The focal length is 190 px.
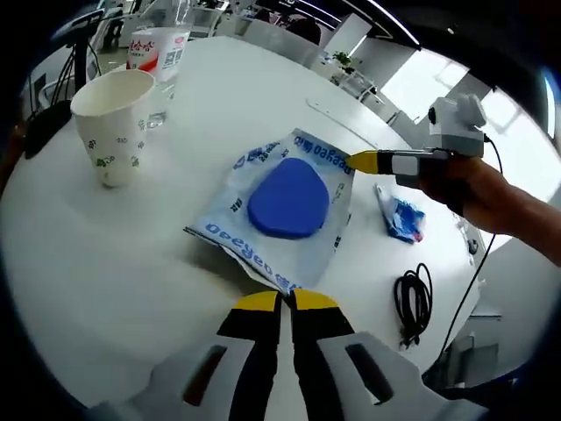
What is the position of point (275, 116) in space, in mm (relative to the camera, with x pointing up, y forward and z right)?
(154, 282, -18)

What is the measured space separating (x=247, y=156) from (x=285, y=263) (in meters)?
0.110

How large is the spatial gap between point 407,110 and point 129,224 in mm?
4064

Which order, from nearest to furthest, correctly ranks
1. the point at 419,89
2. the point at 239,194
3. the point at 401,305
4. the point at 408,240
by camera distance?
the point at 239,194, the point at 401,305, the point at 408,240, the point at 419,89

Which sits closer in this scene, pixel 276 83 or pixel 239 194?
pixel 239 194

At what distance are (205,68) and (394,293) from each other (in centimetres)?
52.2

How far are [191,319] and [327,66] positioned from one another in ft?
10.961

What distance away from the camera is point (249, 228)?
0.474ft

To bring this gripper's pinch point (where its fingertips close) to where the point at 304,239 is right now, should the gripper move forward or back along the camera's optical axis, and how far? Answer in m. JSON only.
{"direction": "forward", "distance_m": 0.044}

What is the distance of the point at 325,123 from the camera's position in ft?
1.223

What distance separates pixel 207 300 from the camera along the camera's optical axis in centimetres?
10.8

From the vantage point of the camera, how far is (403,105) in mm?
2753

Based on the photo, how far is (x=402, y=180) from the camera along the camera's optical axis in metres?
0.182

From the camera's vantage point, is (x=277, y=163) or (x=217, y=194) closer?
(x=217, y=194)

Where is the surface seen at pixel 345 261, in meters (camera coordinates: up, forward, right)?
(-0.058, 0.190, 0.065)

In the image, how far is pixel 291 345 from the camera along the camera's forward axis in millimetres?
117

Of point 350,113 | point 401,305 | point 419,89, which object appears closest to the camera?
point 401,305

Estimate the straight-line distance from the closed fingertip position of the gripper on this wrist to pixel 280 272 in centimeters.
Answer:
1.2

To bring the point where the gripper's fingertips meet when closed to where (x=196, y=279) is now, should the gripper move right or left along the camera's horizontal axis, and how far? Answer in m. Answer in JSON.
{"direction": "left", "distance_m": 0.060}

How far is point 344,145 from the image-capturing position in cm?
35.6

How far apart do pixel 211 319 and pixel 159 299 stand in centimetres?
3.9

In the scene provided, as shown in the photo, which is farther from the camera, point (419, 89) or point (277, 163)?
point (419, 89)

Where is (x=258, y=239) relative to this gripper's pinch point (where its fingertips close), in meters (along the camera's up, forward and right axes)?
(0.026, 0.019, -0.020)

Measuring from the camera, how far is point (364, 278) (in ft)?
0.624

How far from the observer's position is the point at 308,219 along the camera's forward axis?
0.172 metres

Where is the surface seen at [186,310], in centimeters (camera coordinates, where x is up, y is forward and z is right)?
(-6.8, 9.7, -6.7)
